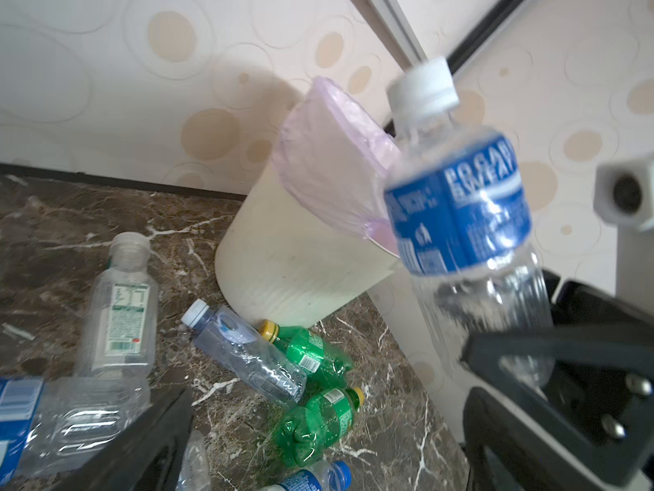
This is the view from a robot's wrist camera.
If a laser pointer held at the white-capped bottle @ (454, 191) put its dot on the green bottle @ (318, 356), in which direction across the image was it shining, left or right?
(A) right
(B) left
B
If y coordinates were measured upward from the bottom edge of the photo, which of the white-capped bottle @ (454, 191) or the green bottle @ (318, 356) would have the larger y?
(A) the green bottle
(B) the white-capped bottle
B
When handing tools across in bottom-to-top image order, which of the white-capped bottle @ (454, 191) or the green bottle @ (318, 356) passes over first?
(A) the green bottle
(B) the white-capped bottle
A
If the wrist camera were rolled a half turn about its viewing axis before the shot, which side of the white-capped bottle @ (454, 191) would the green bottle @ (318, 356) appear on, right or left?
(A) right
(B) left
A
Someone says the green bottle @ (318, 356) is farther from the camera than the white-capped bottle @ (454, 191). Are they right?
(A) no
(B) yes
B
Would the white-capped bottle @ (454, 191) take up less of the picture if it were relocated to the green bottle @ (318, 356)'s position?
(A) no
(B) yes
B
